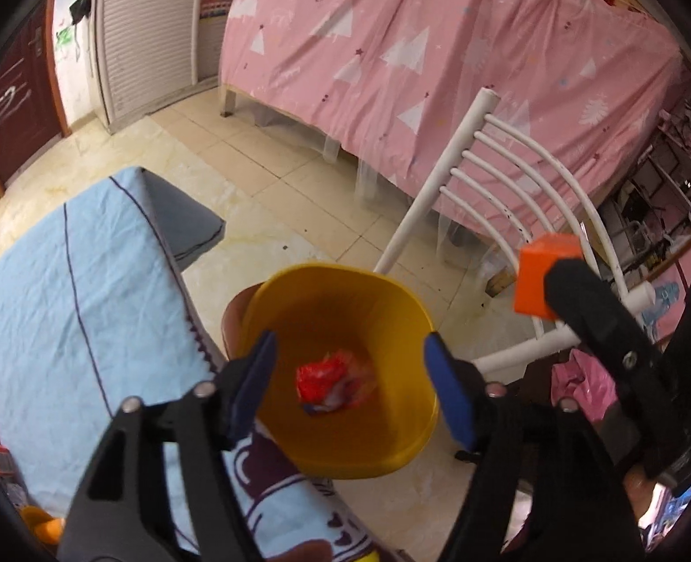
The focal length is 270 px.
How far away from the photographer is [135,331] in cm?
12.5

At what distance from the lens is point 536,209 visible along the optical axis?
0.949 feet

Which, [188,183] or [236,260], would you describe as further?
[188,183]

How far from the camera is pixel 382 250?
118.5cm

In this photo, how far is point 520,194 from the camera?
30.3 centimetres

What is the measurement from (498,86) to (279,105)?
3.376ft

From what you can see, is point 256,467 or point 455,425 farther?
point 256,467

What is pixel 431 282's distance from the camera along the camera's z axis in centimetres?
114.9

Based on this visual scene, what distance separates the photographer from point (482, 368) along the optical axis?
39.7 centimetres

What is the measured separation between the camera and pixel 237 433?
0.068m

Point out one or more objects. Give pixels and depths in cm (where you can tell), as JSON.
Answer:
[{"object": "yellow bin", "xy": [391, 452], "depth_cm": 24.3}, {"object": "light blue cloth", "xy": [82, 302]}, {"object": "pink curtain", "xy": [435, 68], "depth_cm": 73.9}, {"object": "white slatted chair", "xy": [457, 145], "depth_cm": 34.1}, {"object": "crumpled red wrapper", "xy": [333, 383]}]

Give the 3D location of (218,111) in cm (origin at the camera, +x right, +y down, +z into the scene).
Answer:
(-87.6, -114.4, 144.2)

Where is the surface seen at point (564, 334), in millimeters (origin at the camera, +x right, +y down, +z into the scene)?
(285, 73, 266)

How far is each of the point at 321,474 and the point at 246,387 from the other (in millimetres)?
183

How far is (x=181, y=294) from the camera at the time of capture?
14.9 centimetres

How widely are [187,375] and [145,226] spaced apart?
0.371 ft

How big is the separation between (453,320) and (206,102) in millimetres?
2128

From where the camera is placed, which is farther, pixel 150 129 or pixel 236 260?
pixel 150 129
